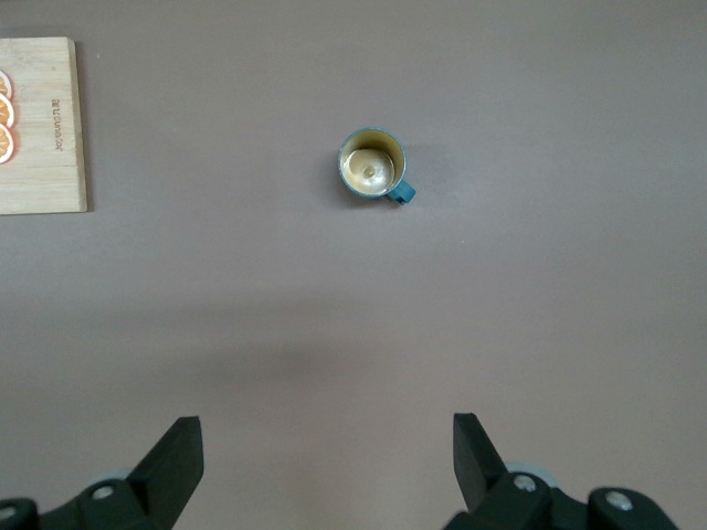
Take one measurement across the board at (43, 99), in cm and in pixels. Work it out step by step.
Actual size ≈ 23.9 cm
Endpoints: (43, 38), (43, 212)
Size in the image = 212 − 38 = 174 px
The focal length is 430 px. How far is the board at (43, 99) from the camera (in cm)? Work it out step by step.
Depth = focal length × actual size / size in the image = 430 × 23.9 / 174 = 59.1 cm
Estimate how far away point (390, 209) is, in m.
0.608
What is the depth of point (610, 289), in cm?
61.1
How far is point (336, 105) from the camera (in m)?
0.599
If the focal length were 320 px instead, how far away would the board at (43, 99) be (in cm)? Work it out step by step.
Depth = focal length × actual size / size in the image = 320 × 23.9 / 174 = 44.0 cm
